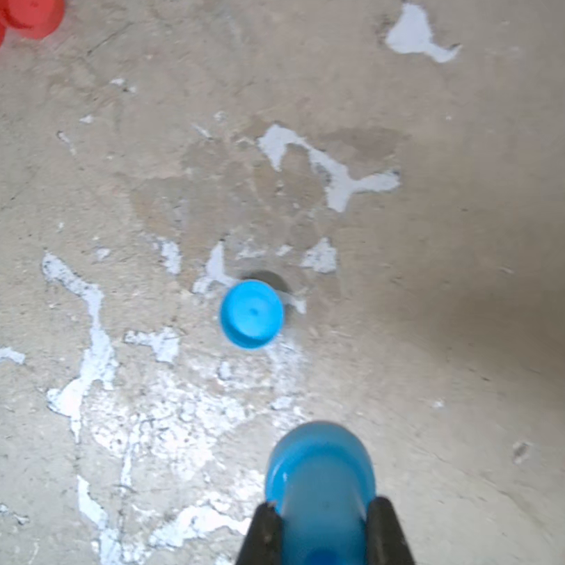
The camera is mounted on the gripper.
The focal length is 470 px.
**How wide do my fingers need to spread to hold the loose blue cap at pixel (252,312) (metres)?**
0.027 m.

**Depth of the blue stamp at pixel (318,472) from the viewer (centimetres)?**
9.9 cm.

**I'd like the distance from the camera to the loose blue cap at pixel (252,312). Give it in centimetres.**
19.5 cm.

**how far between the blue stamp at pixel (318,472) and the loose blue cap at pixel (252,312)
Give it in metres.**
0.102 m.

